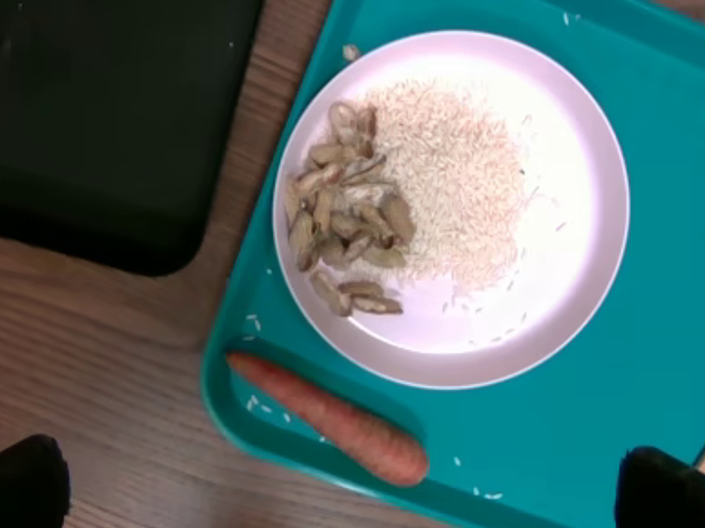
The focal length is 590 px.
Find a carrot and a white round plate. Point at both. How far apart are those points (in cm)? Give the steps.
Carrot: pixel (372, 441), depth ≈ 32.0 cm
White round plate: pixel (461, 341), depth ≈ 33.5 cm
Offset across the image ≈ 7.3 cm
Depth offset = 33.5 − 32.0 = 1.5 cm
Distance = √(offset across the image² + depth offset²) = √(7.3² + 1.5²) = 7.5 cm
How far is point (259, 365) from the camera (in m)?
0.32
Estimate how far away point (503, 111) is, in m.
0.32
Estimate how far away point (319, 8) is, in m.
0.32
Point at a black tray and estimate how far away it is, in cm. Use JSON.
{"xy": [4, 66], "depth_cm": 31.2}
